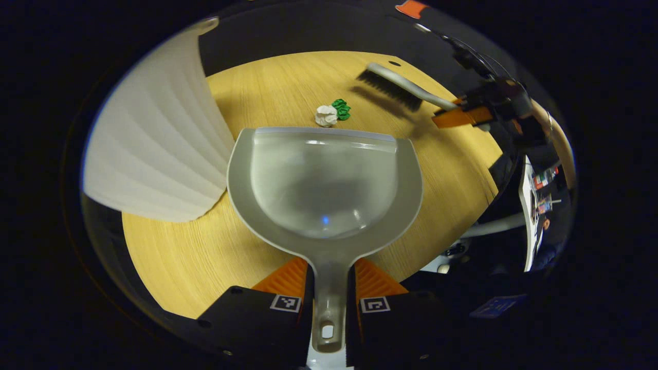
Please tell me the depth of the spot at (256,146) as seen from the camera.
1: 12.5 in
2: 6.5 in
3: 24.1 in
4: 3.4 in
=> 2: 6.5 in
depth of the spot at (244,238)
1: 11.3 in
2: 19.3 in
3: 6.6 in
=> 3: 6.6 in
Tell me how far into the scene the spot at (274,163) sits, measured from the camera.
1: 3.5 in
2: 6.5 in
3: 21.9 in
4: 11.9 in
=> 2: 6.5 in
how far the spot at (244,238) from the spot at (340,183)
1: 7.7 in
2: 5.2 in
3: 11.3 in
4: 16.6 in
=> 2: 5.2 in
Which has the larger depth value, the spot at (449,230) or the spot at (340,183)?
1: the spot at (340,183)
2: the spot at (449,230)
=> 2: the spot at (449,230)
